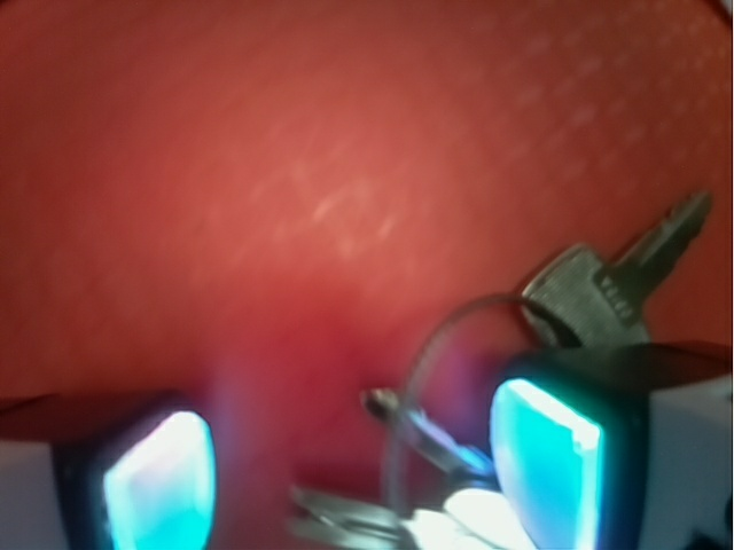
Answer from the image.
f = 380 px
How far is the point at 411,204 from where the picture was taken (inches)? 3.2 inches
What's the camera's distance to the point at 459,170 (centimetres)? 8.2 centimetres
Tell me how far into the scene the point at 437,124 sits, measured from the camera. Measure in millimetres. 81 millimetres
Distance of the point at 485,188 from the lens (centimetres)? 8.3 centimetres
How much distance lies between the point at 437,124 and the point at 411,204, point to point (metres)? 0.019 metres
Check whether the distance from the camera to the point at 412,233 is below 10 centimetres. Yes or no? yes
